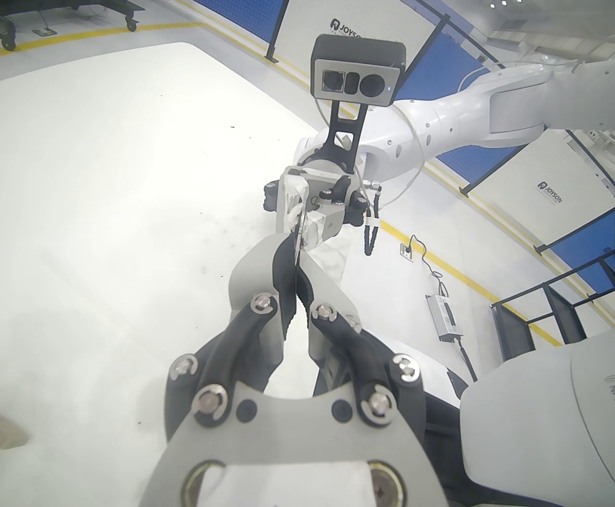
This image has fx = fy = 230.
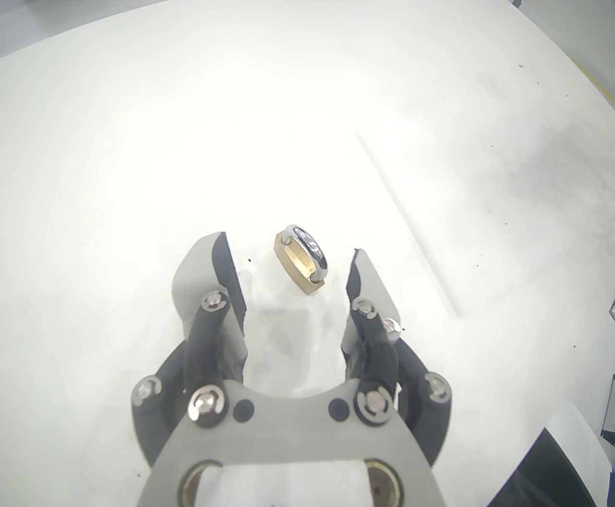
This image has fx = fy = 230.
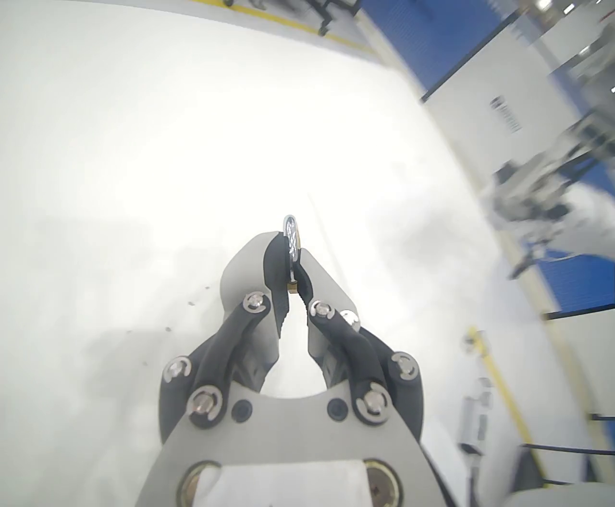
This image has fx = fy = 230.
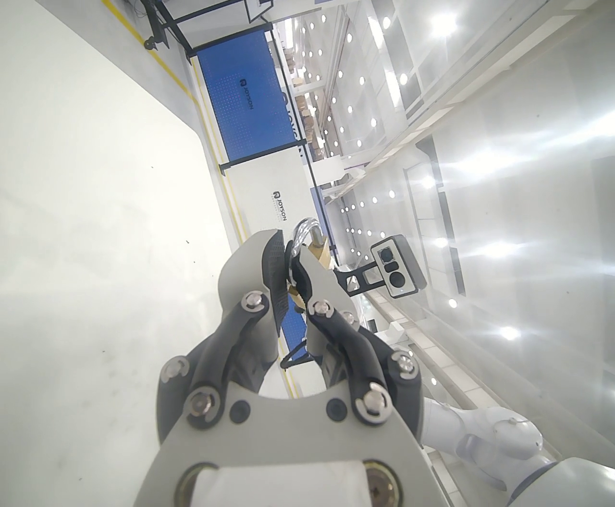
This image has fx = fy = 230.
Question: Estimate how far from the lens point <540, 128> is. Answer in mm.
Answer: 2265

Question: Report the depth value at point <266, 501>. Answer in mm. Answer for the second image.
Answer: 46

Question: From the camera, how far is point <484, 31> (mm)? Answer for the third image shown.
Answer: 2076

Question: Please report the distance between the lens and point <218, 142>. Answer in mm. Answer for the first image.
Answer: 413

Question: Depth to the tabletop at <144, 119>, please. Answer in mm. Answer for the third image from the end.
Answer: 199

